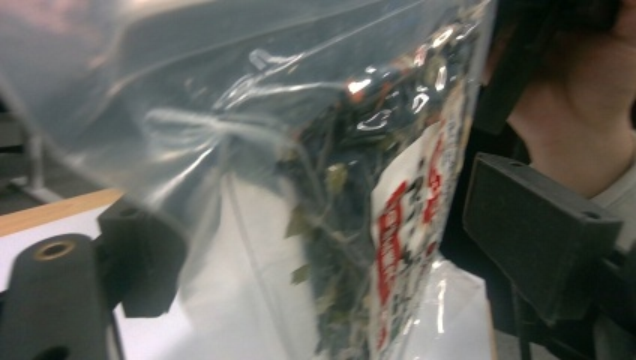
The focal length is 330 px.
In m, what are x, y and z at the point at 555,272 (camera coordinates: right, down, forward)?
(0.059, 0.023, 0.079)

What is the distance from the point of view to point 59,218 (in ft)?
1.316

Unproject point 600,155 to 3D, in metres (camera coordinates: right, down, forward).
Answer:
(0.207, -0.018, 0.235)

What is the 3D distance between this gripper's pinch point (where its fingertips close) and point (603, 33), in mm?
207

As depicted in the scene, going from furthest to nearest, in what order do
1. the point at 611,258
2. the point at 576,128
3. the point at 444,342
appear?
the point at 444,342 > the point at 576,128 > the point at 611,258

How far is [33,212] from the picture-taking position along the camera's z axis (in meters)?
0.411

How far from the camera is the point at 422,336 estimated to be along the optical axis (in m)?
0.355

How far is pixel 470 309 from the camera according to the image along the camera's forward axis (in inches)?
16.64

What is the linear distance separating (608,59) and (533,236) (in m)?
0.189

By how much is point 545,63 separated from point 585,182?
0.097 m

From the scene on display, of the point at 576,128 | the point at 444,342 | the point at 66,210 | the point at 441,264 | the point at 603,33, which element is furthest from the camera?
the point at 441,264

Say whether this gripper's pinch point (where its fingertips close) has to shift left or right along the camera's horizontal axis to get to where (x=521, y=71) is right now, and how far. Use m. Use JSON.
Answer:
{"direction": "right", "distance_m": 0.127}

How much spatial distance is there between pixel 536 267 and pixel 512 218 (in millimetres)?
14

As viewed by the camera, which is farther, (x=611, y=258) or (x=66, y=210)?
(x=66, y=210)

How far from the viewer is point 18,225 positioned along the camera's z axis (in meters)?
0.375

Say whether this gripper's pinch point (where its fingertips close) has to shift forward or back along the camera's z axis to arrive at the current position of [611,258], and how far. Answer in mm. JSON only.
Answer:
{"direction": "back", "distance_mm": 38}

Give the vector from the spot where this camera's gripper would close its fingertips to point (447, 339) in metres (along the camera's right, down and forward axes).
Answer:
(0.136, 0.172, 0.246)

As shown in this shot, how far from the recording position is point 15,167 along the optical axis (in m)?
1.644

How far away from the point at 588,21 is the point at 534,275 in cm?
19.5

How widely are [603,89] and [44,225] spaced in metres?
0.536

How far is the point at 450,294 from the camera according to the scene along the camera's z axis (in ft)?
1.451

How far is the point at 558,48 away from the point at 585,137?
67mm

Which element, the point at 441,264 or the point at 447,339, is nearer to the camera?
the point at 447,339

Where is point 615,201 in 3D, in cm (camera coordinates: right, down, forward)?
(21.8, 1.6, 23.5)

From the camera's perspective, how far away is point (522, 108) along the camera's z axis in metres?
0.241

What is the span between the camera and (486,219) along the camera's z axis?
10.0 centimetres

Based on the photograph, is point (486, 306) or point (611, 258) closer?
point (611, 258)
